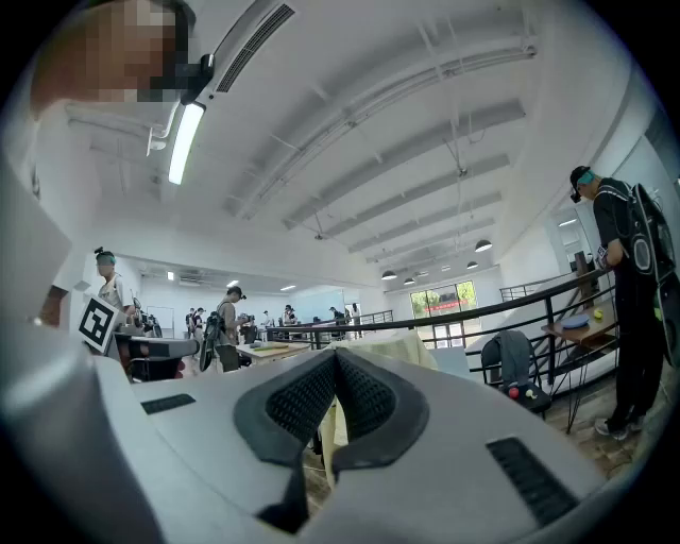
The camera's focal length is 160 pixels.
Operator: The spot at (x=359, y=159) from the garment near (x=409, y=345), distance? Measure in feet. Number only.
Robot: 10
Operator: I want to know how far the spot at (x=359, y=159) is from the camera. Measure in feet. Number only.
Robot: 8
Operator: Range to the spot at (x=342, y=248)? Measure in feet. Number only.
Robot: 20
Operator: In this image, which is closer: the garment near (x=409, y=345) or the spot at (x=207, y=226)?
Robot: garment near (x=409, y=345)
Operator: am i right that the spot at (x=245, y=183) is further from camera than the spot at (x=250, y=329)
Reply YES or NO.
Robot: NO
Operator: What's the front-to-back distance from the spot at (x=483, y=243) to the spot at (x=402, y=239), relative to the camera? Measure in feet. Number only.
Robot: 7
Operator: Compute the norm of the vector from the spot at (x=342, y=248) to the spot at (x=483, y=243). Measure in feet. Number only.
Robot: 15
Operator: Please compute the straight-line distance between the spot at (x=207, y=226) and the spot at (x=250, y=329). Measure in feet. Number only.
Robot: 7
